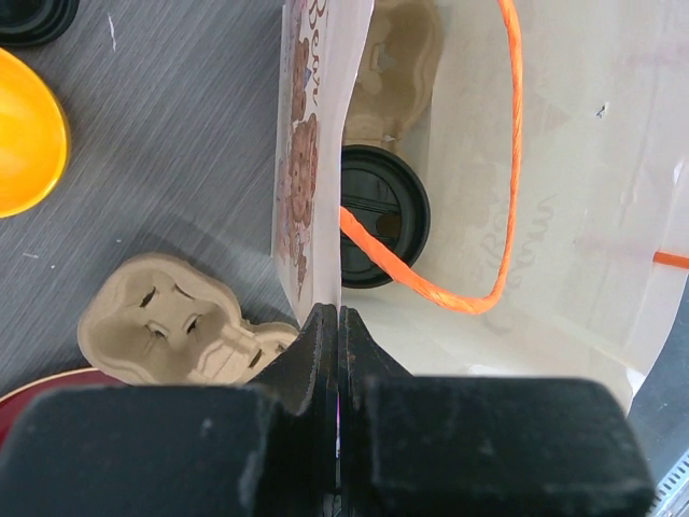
> What is the direct line distance between the spot at pixel column 109, row 207 and the spot at pixel column 172, row 480 (inches)?
About 14.5 inches
> What is the distance between the camera and the spot at pixel column 153, row 103 (inches)?
About 13.1 inches
> Quick one: depth of the spot at pixel column 50, row 175 (inches)?
About 11.2 inches
> The spot at pixel column 172, row 480 is how far from the camera (inches)?
About 1.2 inches
> Tell me the distance from the viewpoint to the spot at pixel column 318, row 191. [inches]
About 5.5 inches
> How far is the spot at pixel column 174, row 59 away from the spot at pixel column 11, row 385 (inches)?
About 12.1 inches
> If I drew a straight line from the spot at pixel column 50, row 175 to the spot at pixel column 153, row 103, how long would it be (inches)?
About 3.8 inches
